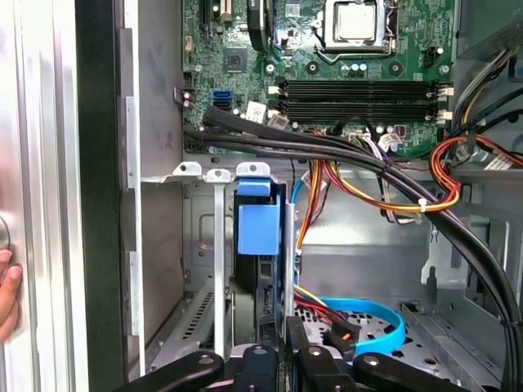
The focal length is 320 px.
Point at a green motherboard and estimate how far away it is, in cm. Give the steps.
Position in the image: (426, 20)
Edge pixels: (184, 62), (451, 62)
Apparent span = 451 - 184 = 267 px
Physical span ≈ 24.5 cm
Depth = focal length · physical span / apparent span = 320 · 24.5 / 267 = 29.4 cm
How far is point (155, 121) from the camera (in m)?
0.244
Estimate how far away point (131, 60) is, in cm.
15.4
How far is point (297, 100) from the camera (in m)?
0.297
